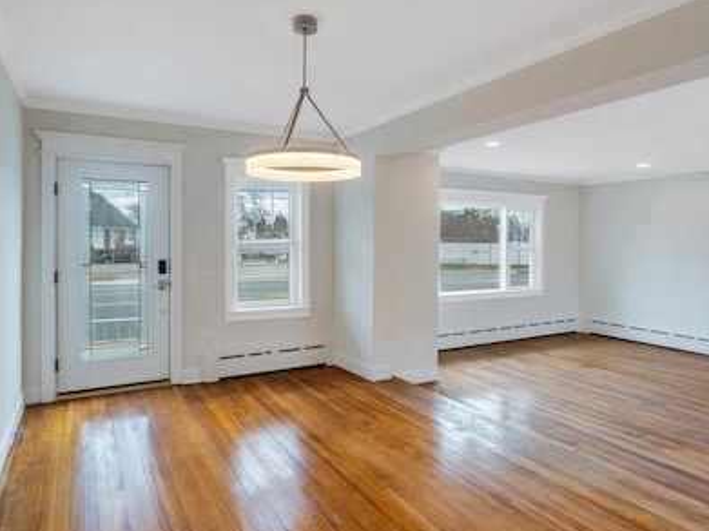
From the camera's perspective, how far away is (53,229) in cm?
417

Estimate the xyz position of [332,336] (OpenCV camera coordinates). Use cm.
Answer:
(-25, 76, 555)

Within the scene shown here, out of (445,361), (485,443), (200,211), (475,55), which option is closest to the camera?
(475,55)

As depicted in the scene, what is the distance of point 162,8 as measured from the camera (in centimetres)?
244

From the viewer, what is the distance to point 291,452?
336cm

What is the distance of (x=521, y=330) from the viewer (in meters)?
7.78

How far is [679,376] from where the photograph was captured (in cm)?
581

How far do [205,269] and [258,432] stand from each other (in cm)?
181

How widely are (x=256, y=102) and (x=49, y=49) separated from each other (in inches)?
61.3

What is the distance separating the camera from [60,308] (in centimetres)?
426

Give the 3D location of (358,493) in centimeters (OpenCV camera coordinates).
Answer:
(2, 125, 285)

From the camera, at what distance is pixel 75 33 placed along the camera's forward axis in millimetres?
2753

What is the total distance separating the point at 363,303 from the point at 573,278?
489cm

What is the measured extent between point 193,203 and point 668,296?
6761 millimetres

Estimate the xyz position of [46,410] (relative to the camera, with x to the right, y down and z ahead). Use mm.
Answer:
(-2491, 1159, 4062)

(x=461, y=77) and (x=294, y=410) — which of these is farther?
(x=294, y=410)

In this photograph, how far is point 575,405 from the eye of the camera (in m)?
4.62

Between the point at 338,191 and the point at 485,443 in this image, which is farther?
the point at 338,191

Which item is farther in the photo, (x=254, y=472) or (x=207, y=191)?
(x=207, y=191)

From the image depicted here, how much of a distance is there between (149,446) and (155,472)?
39cm

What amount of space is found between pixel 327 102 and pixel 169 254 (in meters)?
2.05

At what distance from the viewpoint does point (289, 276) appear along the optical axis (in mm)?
5378

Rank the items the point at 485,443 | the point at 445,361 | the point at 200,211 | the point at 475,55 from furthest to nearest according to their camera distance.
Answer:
the point at 445,361 → the point at 200,211 → the point at 485,443 → the point at 475,55
